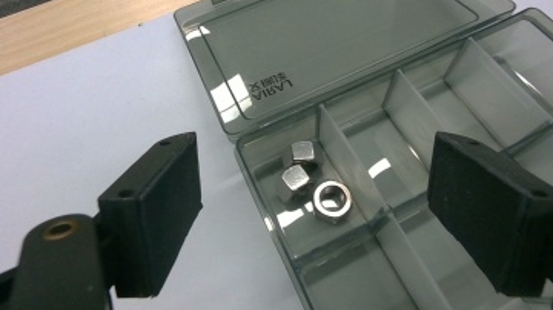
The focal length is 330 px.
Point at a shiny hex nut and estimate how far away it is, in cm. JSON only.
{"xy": [294, 181], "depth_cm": 18.2}
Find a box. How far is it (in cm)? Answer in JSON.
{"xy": [361, 52], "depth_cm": 24.3}
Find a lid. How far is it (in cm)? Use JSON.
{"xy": [318, 25], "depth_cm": 25.9}
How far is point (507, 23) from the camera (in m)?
0.20
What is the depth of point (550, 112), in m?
0.21
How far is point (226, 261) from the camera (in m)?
0.18
